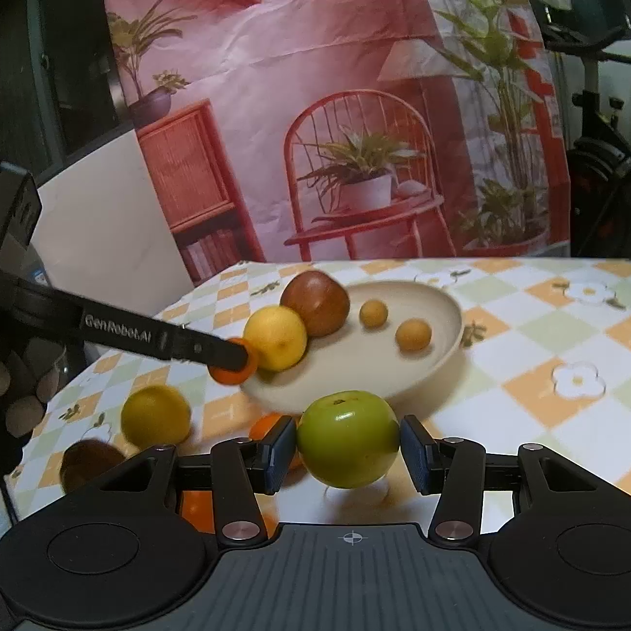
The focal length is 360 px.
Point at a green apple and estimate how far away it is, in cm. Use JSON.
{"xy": [347, 439], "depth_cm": 13.2}
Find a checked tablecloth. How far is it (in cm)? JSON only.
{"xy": [607, 388], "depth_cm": 19.6}
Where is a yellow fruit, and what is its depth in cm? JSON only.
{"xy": [156, 414], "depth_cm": 24.1}
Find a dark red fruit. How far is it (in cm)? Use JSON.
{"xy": [90, 463], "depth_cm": 19.0}
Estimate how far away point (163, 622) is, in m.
0.033
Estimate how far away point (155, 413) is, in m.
0.242
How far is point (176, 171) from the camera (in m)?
0.759
